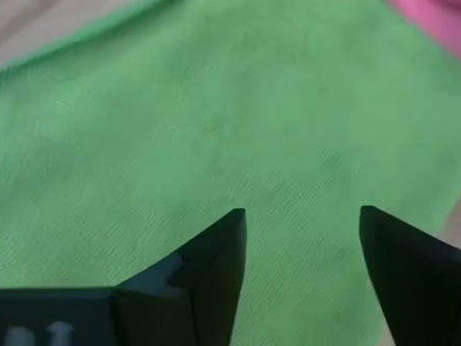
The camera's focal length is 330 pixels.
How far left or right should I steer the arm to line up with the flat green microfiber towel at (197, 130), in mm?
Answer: 44 millimeters to the left, approximately.
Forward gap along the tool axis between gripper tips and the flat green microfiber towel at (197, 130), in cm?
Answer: 5.4 centimeters more.
